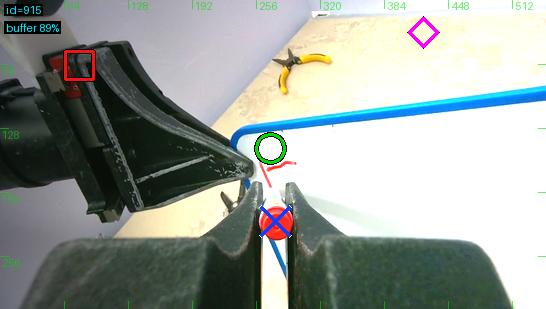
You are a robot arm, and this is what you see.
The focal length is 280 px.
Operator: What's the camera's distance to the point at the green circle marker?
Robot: 7.6 inches
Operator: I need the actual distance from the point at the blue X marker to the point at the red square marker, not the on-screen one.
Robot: 5.0 inches
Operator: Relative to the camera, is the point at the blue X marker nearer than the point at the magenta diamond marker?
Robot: yes
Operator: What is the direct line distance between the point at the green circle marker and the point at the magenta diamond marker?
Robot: 17.2 inches
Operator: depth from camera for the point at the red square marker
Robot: 5.4 inches
